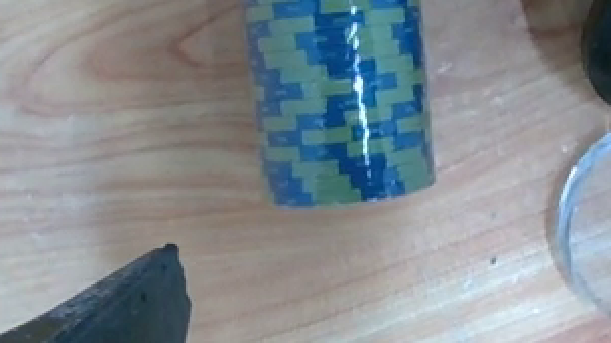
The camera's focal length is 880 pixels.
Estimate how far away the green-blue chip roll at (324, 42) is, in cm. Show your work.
Actual span ≈ 3.6 cm
Endpoints: (249, 49), (419, 34)
Apparent span = √((419 − 249)² + (49 − 34)²) = 171 px
Distance from the camera = focal length × actual span / apparent span = 880 × 3.6 / 171 = 18.5 cm
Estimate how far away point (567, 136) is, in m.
0.233
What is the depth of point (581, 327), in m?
0.242
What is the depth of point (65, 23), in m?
0.200
